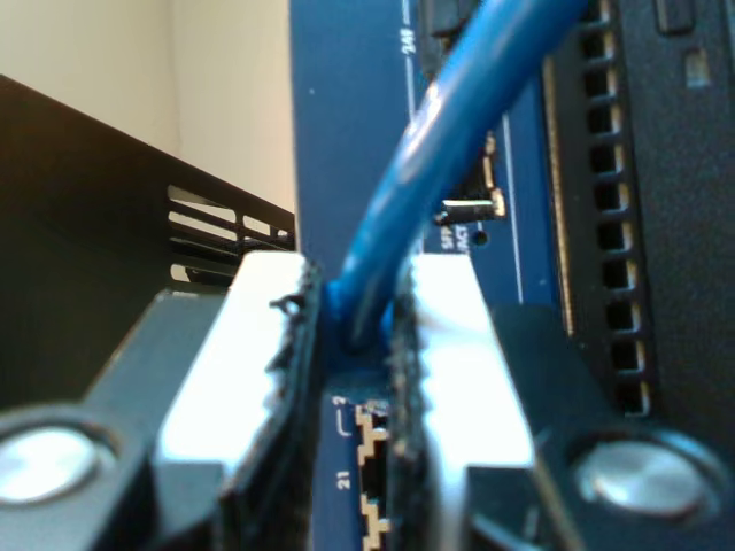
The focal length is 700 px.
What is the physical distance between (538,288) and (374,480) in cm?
4.2

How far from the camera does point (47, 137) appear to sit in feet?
0.97

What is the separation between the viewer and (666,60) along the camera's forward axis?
103 mm

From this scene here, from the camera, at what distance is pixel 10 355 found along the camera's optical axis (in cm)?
26.3

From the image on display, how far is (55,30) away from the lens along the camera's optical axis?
2.49 metres

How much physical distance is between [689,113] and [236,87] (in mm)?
3216

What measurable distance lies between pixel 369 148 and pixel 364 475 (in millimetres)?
57

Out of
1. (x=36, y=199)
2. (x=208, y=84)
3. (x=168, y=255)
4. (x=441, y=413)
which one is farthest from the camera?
(x=208, y=84)

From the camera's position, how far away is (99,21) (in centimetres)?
276.2

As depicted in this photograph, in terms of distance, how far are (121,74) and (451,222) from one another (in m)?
3.06

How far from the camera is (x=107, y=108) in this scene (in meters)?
2.77

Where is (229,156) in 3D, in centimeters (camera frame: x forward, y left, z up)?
(308.5, 64.6, 51.3)

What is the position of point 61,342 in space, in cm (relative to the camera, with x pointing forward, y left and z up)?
(29.2, 13.0, -2.9)

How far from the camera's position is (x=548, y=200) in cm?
11.6

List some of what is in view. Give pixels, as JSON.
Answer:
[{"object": "cable", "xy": [459, 138]}]

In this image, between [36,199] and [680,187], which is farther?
[36,199]

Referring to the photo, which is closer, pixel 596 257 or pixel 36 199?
pixel 596 257

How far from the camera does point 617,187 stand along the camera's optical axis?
10.3 centimetres
